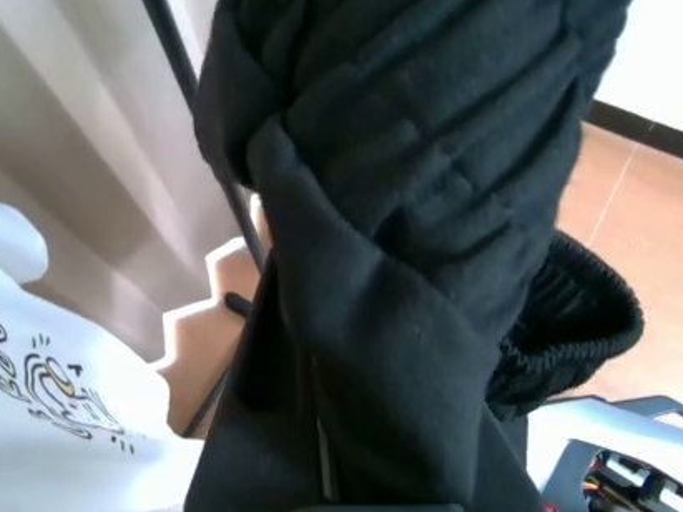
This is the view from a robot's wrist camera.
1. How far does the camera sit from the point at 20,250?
53.6 cm.
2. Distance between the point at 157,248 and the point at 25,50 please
54.2 cm.
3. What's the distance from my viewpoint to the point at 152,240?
106.8 cm.
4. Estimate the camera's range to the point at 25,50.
60.9 cm.
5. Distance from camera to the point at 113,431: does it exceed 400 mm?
Yes.
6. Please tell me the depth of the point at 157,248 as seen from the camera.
110.3 cm.
